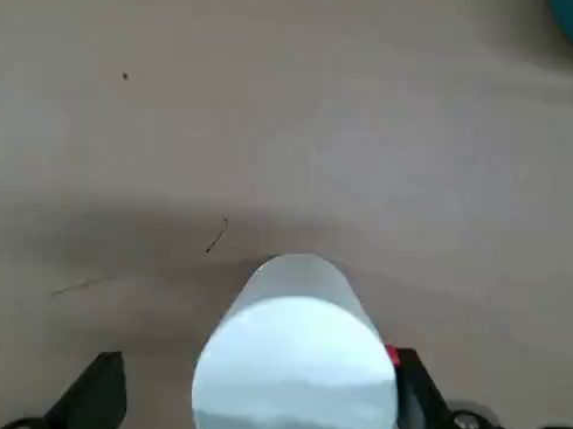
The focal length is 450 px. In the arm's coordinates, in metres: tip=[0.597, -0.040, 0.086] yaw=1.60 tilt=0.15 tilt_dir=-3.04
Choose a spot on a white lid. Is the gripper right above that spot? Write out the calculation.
White lid: pixel (295, 374)
Spot straight below the gripper: (262, 353)
Gap right in the picture ≈ 0.012 m
Gap up in the picture ≈ 0.005 m (measured parallel to the ground, though from here the point appears below the landing spot)
Picture right, in the arm's axes = (cos(yaw), sin(yaw)) = (cos(1.60), sin(1.60)) = (-0.029, 1.000)
Picture up, in the arm's axes = (-sin(yaw), cos(yaw)) = (-1.000, -0.029)
Move = gap right * picture right + gap up * picture up = 0.012 * (-0.029, 1.000) + 0.005 * (-1.000, -0.029) = (-0.005, 0.012) m
Target = tip + move = (0.597, -0.040) + (-0.005, 0.012) = (0.592, -0.028) m
Length of the move = sqrt((-0.005)^2 + 0.012^2) = 0.013 m
Lined up (within 0.02 m)? 0.013 < 0.02, so yes
